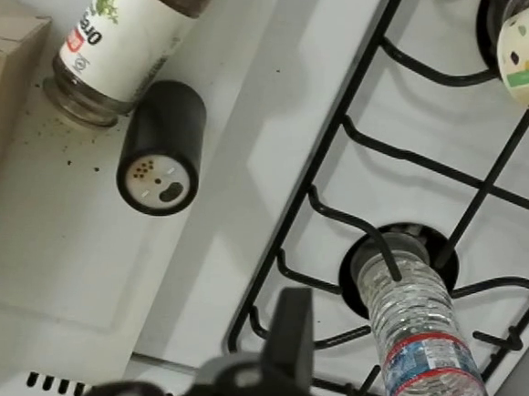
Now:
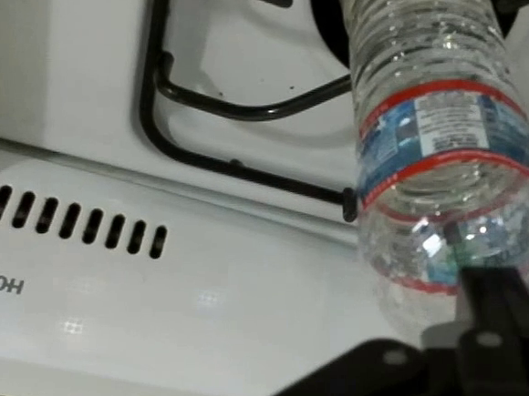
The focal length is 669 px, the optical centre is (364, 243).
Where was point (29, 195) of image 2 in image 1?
hidden
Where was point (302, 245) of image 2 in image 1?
out of view
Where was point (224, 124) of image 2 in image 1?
hidden
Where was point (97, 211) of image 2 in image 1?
out of view
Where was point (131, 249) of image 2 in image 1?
out of view
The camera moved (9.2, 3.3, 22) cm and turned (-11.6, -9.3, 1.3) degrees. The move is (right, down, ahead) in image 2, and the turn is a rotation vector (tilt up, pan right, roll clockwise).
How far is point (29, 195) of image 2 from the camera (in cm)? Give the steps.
Match in image 1: hidden, so can't triangulate
Depth ≈ 33.4 cm
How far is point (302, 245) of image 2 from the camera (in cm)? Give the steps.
Match in image 1: out of view, so can't triangulate
Depth ≈ 37.5 cm
